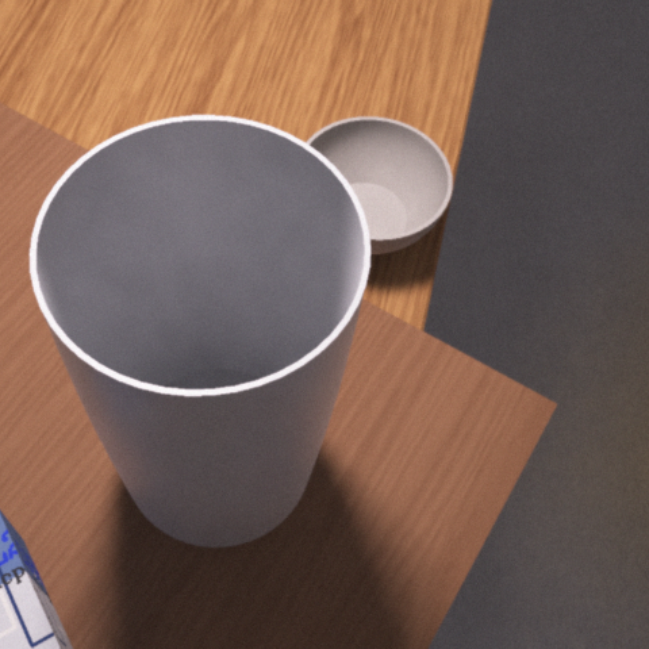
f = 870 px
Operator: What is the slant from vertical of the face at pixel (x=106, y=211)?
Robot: 1°.
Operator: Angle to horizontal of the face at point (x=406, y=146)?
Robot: 73°.
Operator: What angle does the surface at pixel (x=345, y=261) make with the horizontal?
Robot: 89°.
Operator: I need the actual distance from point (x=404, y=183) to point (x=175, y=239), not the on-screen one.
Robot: 21.4 cm.
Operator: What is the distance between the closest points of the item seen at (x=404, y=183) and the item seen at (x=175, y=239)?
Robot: 8.3 cm.
